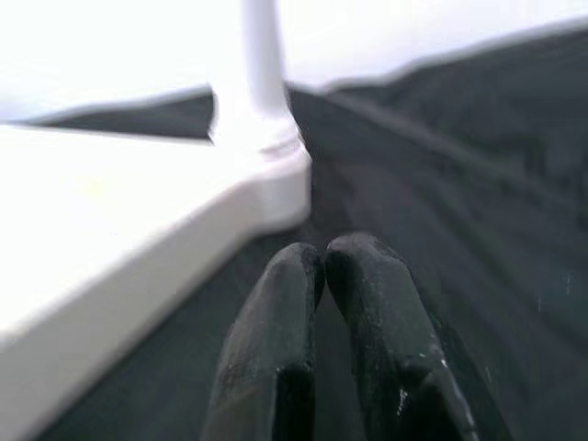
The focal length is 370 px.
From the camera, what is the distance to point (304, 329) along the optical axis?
0.06 metres

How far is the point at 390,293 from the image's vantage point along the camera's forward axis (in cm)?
6.6

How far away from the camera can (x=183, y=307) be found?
17.8 centimetres

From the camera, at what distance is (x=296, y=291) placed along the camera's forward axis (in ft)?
0.22

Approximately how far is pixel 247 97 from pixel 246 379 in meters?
0.15

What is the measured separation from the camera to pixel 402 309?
0.207 feet

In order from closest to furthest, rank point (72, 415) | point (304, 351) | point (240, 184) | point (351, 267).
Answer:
point (304, 351), point (351, 267), point (72, 415), point (240, 184)

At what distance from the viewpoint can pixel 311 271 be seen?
0.259 feet

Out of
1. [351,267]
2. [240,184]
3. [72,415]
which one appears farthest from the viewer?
[240,184]

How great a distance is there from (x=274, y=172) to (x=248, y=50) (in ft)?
0.21

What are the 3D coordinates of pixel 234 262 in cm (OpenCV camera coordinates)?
(-3.3, 2.5, 20.5)

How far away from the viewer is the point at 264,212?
0.715 feet

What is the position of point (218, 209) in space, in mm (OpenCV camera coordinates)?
(-39, -4, 187)

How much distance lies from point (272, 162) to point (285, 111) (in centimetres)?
2.8

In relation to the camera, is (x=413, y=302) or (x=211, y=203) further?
(x=211, y=203)

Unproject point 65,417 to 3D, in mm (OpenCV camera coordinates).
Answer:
(-87, 76, 139)

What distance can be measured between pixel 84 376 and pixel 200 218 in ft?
0.27

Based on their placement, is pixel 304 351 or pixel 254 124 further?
pixel 254 124

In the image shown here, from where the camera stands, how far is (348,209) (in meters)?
0.24

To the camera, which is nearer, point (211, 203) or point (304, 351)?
point (304, 351)

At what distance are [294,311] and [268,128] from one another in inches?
5.63

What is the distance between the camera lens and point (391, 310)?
6.3cm

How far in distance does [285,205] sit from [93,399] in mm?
130
